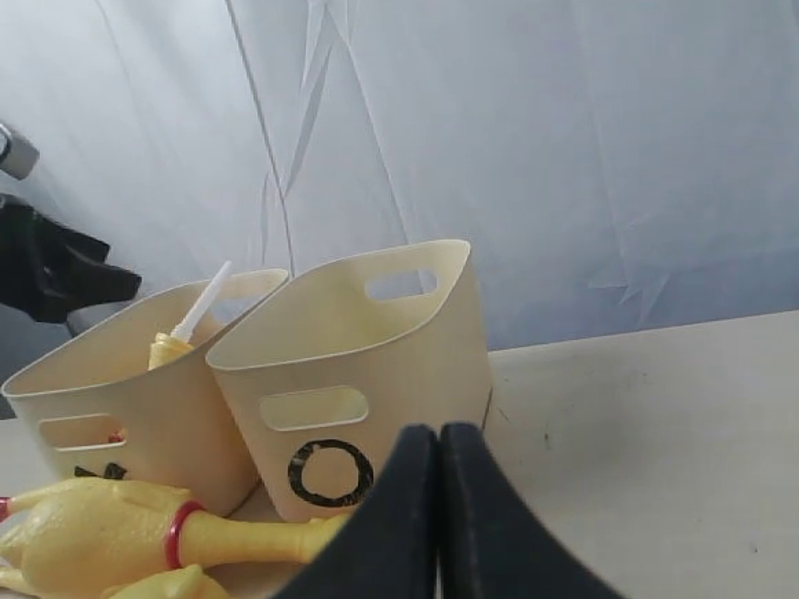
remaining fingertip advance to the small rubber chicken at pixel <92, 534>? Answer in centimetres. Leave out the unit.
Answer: 27.1
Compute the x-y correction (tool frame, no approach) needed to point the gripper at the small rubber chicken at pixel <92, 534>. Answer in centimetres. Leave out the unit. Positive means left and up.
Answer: (22.5, -23.8)
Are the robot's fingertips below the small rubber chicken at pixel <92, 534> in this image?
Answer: no
